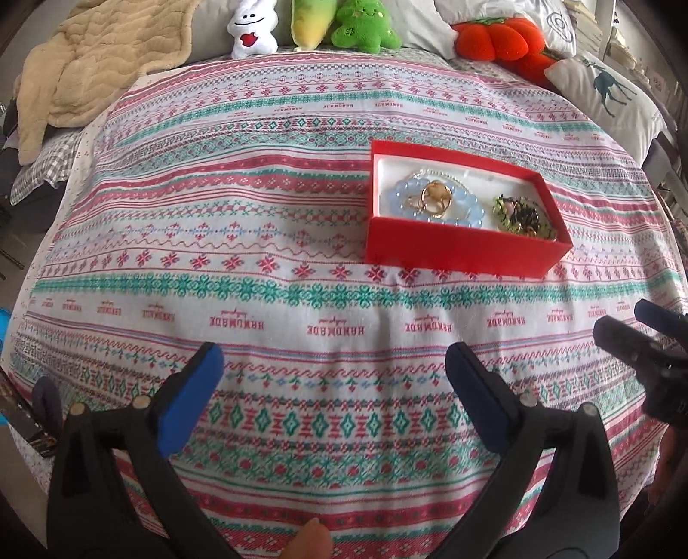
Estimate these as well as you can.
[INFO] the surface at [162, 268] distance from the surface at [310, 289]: 12.5 centimetres.
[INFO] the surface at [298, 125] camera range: 27.7 centimetres.
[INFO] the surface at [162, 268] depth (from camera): 18.5 centimetres.
